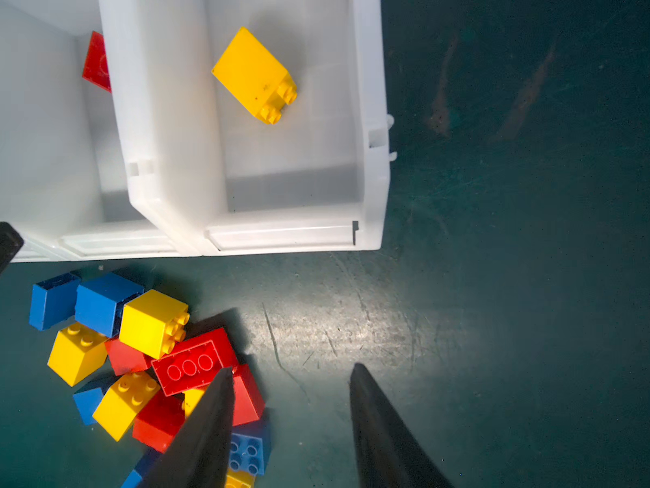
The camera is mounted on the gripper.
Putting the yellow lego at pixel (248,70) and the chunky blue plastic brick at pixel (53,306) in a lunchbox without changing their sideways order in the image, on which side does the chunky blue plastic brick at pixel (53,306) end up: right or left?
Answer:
left
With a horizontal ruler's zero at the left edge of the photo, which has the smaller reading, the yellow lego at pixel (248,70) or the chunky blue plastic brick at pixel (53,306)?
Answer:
the chunky blue plastic brick
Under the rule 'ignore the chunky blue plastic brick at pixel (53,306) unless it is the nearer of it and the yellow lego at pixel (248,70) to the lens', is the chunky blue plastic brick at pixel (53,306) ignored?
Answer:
yes
